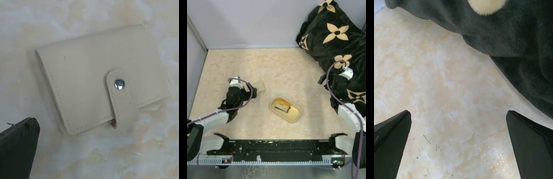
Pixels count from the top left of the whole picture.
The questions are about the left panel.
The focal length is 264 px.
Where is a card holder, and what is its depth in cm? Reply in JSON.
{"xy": [103, 80], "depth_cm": 21.6}
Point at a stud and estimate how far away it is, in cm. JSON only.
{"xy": [119, 84], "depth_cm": 21.7}
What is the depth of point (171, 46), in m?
0.274
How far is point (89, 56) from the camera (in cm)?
21.6
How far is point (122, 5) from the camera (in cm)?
26.4
